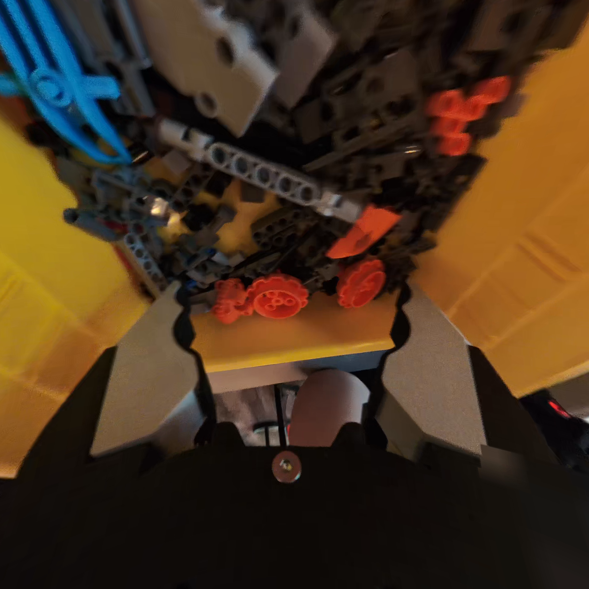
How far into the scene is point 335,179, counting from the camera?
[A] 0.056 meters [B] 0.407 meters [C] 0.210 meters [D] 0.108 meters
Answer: [D] 0.108 meters
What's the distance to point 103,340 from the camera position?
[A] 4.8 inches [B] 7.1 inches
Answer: [A] 4.8 inches
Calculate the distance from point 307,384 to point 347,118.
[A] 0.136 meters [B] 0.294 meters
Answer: [B] 0.294 meters
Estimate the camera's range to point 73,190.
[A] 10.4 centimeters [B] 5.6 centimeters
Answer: [A] 10.4 centimeters
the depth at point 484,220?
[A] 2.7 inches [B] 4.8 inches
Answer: [B] 4.8 inches
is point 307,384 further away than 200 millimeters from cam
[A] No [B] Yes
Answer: [B] Yes
